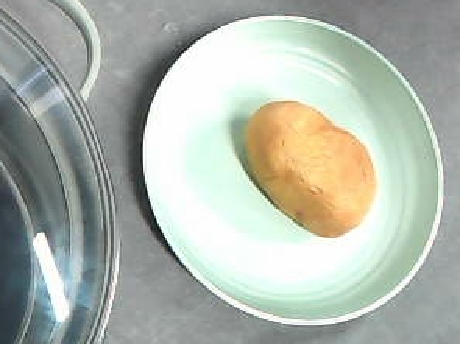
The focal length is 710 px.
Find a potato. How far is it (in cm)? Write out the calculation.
Position in the image: (309, 165)
Edges: (249, 122), (367, 210)
Span in the image = √((367 − 249)² + (210 − 122)²) = 147 px
Actual span ≈ 9.1 cm
Depth = focal length × actual span / span in the image = 710 × 9.1 / 147 = 44.0 cm
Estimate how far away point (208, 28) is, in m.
0.488
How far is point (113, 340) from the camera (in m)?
0.437
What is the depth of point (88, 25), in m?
0.332
